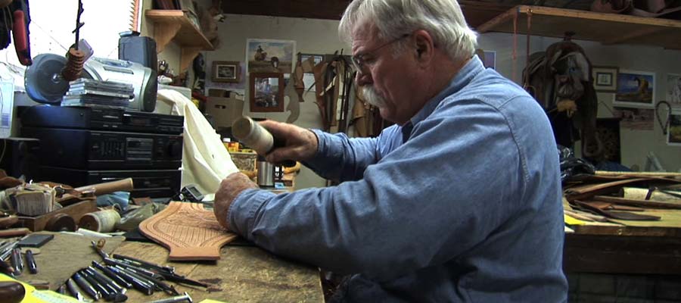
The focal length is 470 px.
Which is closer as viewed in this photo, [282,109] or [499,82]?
[499,82]

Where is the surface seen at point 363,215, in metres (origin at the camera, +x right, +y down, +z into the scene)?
(0.04, 0.11, 0.79)

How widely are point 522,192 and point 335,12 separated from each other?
13.5 ft

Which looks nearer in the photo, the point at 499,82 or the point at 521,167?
the point at 521,167

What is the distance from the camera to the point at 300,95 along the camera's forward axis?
4.82 meters

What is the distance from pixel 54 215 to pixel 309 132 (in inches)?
28.3

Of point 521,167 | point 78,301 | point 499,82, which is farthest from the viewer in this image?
point 499,82

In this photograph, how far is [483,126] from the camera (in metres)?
0.82

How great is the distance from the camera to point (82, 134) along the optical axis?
61.4 inches

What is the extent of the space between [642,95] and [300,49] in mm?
3796

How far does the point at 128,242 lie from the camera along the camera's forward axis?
1.00m

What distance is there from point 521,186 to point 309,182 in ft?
13.5

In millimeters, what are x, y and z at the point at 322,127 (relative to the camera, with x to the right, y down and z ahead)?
(-182, -244, 4805)

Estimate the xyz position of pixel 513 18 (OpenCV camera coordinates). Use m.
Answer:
(1.47, -1.13, 4.00)

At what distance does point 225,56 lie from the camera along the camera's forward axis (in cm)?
472

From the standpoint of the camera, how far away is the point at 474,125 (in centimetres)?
82

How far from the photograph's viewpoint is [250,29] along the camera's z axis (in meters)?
4.78

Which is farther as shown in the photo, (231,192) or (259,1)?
(259,1)

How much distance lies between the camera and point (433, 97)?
1091 millimetres

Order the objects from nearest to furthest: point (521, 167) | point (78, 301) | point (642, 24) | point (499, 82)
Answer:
point (78, 301), point (521, 167), point (499, 82), point (642, 24)

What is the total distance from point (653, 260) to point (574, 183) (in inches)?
19.0

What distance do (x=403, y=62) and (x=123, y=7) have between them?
2.15 m

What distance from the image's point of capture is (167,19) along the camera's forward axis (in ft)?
9.50
